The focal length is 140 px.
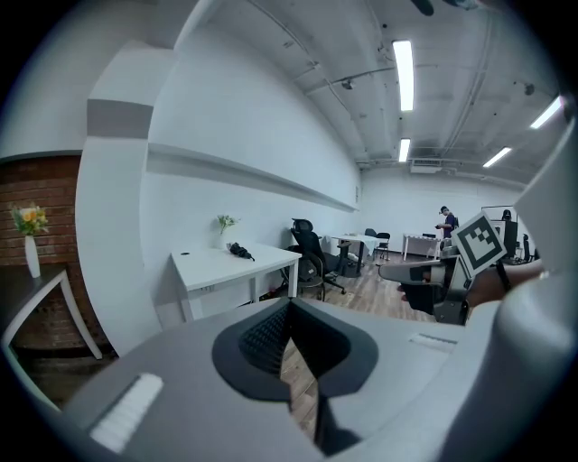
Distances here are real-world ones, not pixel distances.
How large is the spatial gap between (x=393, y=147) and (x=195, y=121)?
4556mm

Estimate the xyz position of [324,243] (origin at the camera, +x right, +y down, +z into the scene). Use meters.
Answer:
(0.703, 0.259, 2.626)

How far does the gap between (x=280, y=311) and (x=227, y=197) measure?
4.004 ft

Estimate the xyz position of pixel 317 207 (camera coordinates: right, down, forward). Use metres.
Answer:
(0.503, -0.391, 2.359)

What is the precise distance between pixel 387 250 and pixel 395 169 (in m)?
2.85

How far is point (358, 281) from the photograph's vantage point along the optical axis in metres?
2.10

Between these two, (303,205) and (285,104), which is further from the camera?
(303,205)

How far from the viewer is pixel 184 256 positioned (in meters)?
0.77

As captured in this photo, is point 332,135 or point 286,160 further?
point 332,135

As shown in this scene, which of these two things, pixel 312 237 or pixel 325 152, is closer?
pixel 312 237

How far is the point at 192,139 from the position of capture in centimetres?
71.1

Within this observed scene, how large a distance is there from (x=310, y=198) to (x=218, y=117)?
65.20 inches

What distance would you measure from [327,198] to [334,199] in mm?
274

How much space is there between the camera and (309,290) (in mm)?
1824

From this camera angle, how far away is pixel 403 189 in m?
3.69

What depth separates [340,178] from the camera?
109.05 inches

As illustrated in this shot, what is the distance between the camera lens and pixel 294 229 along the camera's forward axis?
1.68m

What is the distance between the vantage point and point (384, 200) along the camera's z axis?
159.60 inches

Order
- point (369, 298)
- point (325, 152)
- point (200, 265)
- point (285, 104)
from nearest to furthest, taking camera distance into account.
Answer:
point (200, 265), point (285, 104), point (369, 298), point (325, 152)

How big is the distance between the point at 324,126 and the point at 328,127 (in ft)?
0.65

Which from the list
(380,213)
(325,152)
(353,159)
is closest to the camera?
(325,152)

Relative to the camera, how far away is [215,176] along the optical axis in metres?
1.02

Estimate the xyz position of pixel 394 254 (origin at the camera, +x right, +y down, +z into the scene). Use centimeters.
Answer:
(349.7, 79.9, 384.3)
